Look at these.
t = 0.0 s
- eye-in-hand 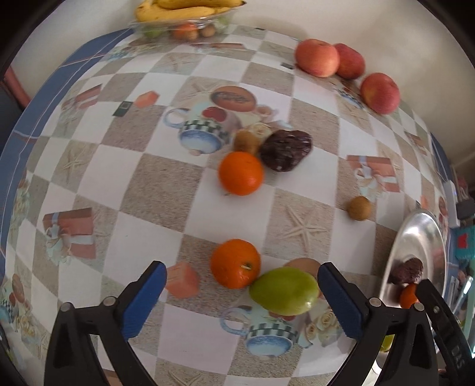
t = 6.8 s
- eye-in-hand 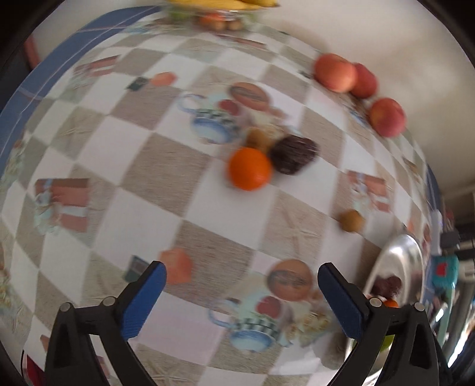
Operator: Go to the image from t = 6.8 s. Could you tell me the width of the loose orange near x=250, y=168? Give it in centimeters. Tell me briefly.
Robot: Just about 3.6 cm.
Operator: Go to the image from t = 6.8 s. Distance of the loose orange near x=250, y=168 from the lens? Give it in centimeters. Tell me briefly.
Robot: Close to 13.3 cm.
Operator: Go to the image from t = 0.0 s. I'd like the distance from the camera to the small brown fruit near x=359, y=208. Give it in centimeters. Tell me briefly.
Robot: 14.7 cm, roughly.
